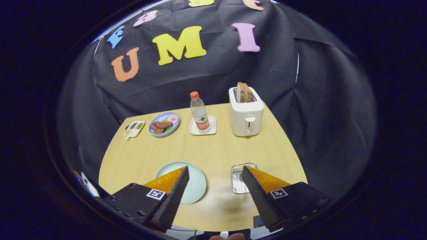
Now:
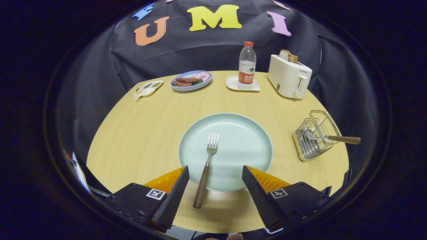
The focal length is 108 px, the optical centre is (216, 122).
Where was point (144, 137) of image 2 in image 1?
[137, 173]
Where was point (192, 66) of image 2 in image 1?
[168, 102]
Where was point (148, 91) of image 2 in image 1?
[134, 132]
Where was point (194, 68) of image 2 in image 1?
[169, 105]
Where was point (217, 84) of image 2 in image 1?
[183, 128]
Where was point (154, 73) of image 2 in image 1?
[138, 109]
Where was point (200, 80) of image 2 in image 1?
[170, 125]
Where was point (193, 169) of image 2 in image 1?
hidden
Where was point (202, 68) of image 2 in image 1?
[176, 104]
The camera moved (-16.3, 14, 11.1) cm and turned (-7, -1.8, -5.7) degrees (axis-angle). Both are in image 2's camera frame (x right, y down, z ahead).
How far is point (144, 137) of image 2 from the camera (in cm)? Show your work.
Match in image 1: (137, 173)
Lens distortion: too large to triangulate
Estimated depth ~ 27.3 cm
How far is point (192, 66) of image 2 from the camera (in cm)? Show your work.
Match in image 1: (168, 102)
Lens distortion: too large to triangulate
Estimated depth ~ 65.1 cm
